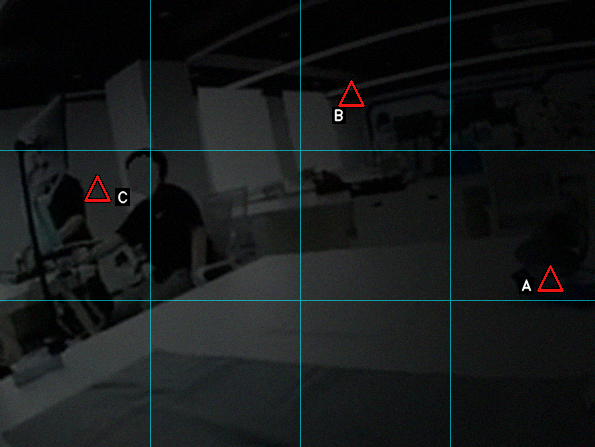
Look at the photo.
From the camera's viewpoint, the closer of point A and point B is point A.
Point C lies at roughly 500 centimeters from the camera.
